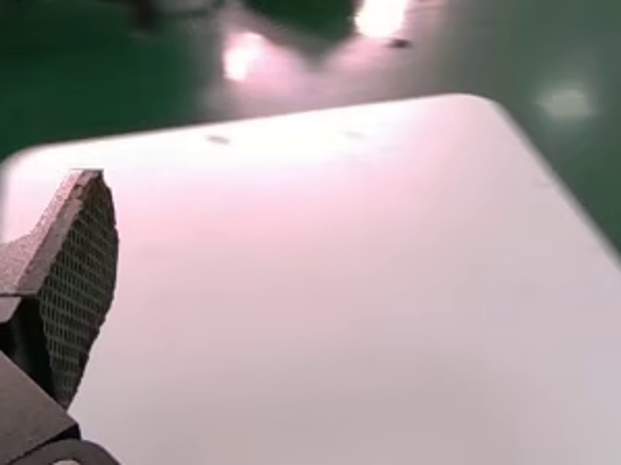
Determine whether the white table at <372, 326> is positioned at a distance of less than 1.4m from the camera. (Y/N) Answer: Y
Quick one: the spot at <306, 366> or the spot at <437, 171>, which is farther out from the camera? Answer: the spot at <437, 171>
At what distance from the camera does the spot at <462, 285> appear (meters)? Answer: 0.743m
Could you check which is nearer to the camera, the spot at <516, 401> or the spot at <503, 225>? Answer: the spot at <516, 401>
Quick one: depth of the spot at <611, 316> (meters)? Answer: 0.718m
